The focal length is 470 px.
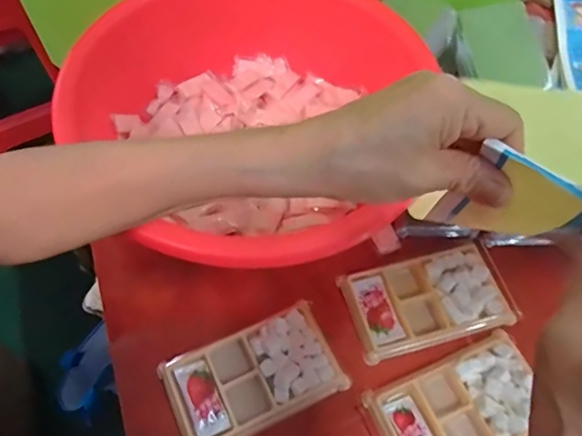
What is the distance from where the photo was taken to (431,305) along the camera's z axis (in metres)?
0.43

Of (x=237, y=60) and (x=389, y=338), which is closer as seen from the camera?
(x=389, y=338)

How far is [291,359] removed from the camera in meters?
0.39

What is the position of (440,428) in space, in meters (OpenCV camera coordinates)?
(0.114, 0.161, 0.381)

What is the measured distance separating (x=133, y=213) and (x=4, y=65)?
1.41 meters

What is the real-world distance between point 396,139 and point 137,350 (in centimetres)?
29.7

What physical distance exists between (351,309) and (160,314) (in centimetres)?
16.8

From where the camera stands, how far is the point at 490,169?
0.23 meters

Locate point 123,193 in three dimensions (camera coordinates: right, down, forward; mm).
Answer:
(-86, -13, 236)

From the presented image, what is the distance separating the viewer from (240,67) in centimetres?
52.4

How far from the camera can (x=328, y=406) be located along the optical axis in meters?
0.39

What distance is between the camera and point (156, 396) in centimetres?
38.3

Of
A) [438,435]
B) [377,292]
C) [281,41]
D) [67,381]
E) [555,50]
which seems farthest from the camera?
[67,381]

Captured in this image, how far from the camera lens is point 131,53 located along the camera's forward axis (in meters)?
0.45

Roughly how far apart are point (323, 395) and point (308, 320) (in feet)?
0.20

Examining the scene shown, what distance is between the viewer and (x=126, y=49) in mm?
444

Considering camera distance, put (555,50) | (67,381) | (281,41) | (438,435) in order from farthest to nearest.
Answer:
(67,381), (555,50), (281,41), (438,435)

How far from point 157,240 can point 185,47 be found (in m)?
0.26

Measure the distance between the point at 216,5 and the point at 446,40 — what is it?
263mm

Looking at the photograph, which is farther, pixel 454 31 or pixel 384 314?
pixel 454 31

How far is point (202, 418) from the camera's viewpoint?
0.37 m

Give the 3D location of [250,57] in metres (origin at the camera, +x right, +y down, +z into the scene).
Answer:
(-0.046, -0.182, 0.522)

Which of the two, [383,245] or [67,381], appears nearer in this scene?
[383,245]
